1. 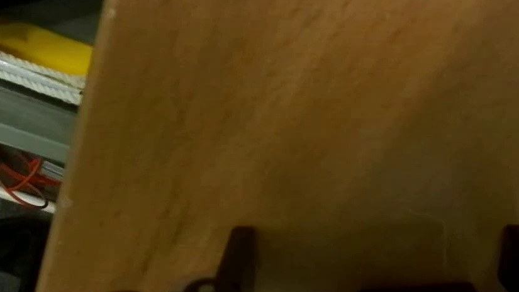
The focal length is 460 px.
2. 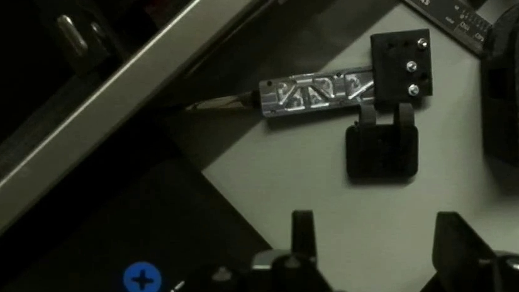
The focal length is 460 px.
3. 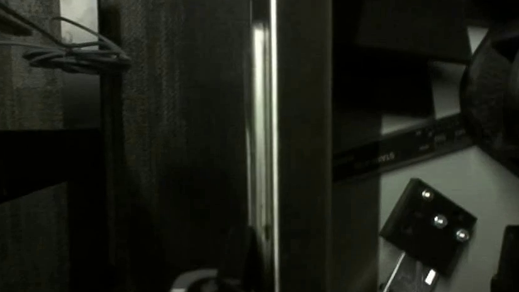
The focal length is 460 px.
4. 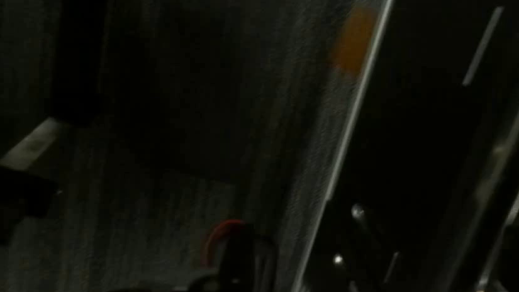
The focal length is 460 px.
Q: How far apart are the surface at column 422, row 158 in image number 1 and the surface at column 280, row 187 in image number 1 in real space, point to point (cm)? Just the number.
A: 4.4
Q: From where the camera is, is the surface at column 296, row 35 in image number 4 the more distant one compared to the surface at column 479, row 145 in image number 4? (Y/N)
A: Y
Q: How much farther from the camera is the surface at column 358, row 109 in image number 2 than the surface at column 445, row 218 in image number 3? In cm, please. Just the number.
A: 6.3
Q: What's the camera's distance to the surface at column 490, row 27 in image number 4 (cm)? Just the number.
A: 54.3
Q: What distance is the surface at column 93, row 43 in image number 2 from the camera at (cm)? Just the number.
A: 22.7
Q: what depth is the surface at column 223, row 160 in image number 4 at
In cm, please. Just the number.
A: 112.2
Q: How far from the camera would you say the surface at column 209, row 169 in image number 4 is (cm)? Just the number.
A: 112.5
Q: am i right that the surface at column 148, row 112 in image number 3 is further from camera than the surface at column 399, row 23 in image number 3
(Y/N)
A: Y
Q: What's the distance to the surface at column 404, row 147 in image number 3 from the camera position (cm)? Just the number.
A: 20.4
